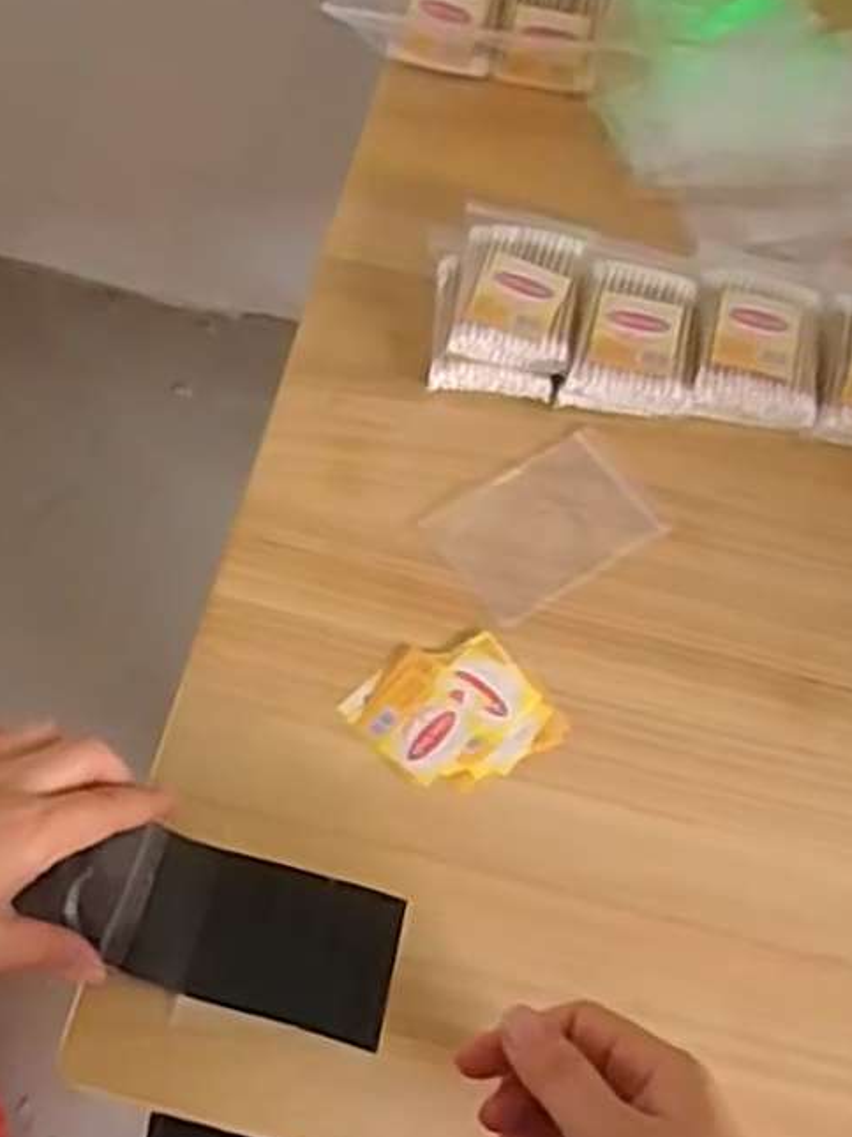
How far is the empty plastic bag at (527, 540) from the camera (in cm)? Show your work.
Edges: (453, 579), (625, 475)
Actual size ≈ 9.6 cm
Size in the image = √((625 − 453)² + (579 − 475)²) = 201 px
Focal length ≈ 1270 px
Depth = focal length × actual size ÷ size in the image = 1270 × 9.6 ÷ 201 = 60.7 cm
